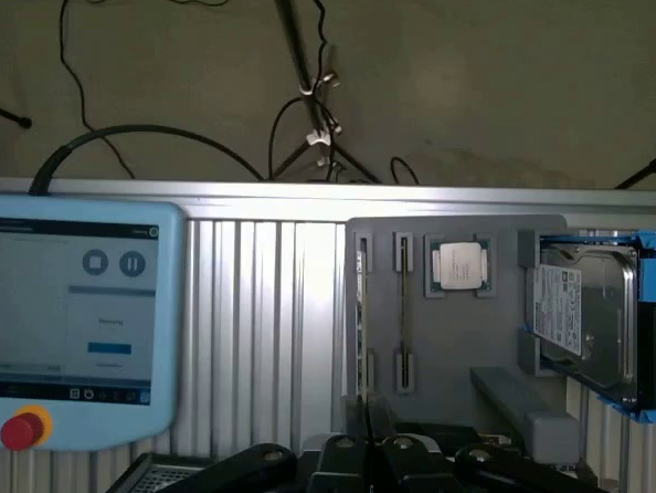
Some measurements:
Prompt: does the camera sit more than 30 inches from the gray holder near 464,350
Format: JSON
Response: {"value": false}

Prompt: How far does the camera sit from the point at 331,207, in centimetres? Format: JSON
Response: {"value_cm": 42.0}

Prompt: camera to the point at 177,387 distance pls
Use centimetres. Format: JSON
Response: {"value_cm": 40.1}

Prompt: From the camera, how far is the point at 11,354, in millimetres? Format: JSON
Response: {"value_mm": 395}

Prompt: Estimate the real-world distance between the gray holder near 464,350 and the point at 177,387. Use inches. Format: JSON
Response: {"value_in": 10.7}

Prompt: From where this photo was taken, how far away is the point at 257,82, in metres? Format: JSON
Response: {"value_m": 1.268}

